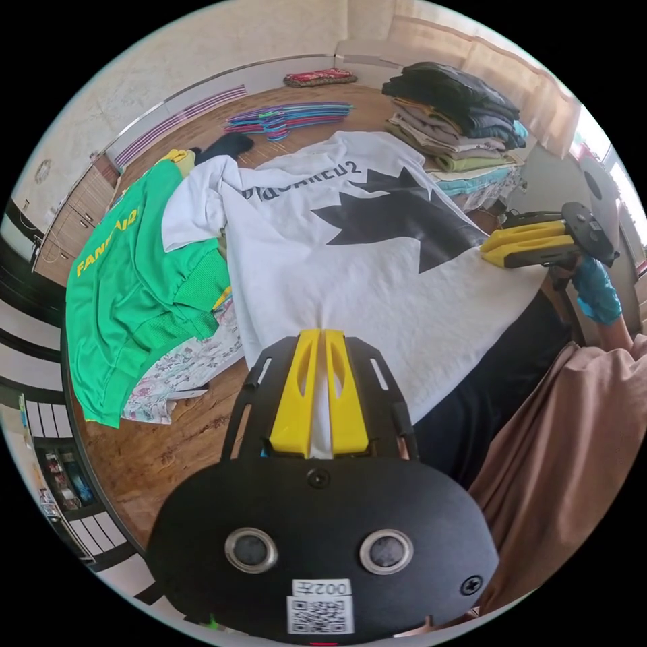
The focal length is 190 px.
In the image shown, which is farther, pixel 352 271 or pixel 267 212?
pixel 267 212

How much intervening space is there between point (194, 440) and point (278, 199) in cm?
135.2

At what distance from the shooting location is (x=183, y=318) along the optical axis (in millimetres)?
306

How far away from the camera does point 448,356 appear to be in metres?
0.20

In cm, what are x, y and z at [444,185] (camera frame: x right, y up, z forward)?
(39.8, 48.6, 46.3)

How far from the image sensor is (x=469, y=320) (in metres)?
0.21

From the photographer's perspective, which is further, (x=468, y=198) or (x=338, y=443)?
(x=468, y=198)

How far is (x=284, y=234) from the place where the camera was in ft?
1.10

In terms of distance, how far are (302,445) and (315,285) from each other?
9.62 inches

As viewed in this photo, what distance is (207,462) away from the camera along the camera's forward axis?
86.0 centimetres

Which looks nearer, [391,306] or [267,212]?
[391,306]

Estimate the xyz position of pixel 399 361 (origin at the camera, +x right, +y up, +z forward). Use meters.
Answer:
(0.086, -0.040, 0.214)

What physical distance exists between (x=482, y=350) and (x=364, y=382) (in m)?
0.21

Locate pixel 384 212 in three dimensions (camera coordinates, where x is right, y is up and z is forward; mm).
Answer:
(110, 222, 318)

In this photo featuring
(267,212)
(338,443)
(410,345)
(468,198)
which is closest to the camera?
(338,443)

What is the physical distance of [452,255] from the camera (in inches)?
9.78

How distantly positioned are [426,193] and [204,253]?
1.648 ft

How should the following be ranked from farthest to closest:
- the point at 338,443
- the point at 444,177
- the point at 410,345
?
1. the point at 444,177
2. the point at 410,345
3. the point at 338,443

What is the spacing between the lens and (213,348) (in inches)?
21.04

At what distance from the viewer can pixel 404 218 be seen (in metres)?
0.30

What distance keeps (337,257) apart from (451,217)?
229 mm

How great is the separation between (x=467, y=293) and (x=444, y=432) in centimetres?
18.6

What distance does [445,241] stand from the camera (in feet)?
0.85
